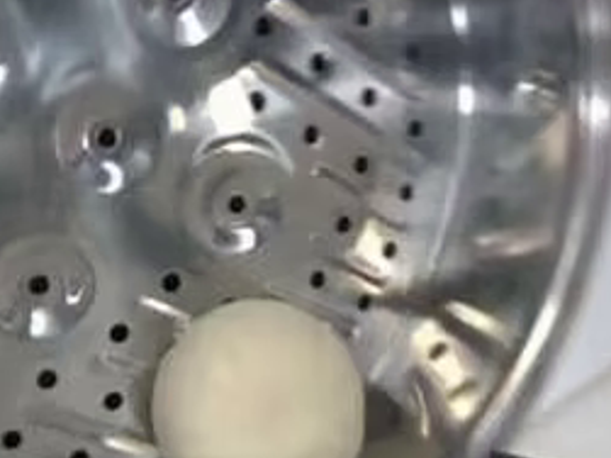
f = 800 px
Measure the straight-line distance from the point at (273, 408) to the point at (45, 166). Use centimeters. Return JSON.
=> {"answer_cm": 10.4}
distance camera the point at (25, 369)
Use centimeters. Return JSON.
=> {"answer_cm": 25.6}
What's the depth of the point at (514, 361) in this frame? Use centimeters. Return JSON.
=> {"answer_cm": 27.7}
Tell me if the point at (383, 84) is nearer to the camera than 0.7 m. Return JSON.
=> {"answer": true}
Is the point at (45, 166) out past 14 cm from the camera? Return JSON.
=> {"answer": true}
